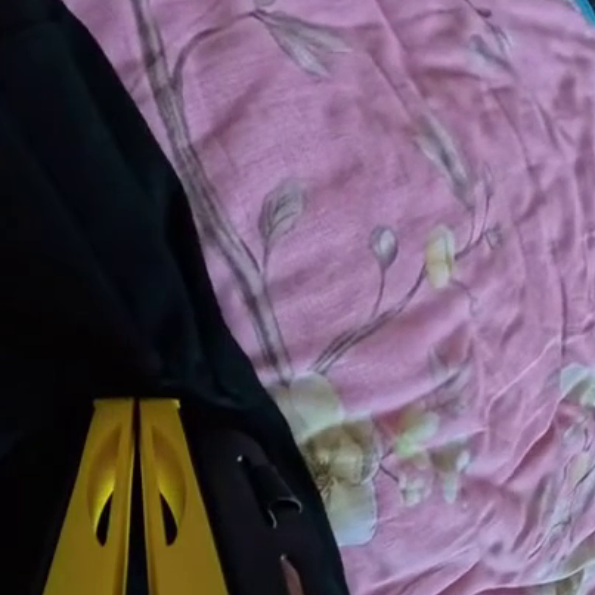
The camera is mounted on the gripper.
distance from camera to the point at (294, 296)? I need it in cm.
16.3
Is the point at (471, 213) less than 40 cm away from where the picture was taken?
yes
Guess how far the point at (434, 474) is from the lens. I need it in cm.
19.9
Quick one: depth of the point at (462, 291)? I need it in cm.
21.2
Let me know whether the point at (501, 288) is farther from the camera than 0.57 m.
no
